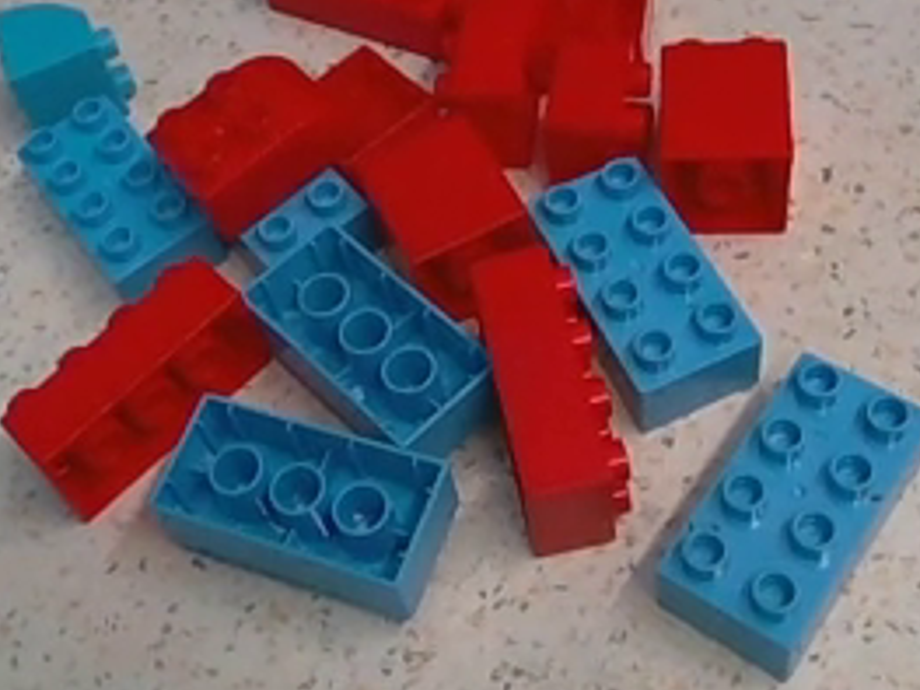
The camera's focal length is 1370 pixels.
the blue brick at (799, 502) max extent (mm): 66
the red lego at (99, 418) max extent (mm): 62
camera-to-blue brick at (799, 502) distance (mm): 287
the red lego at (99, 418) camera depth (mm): 323
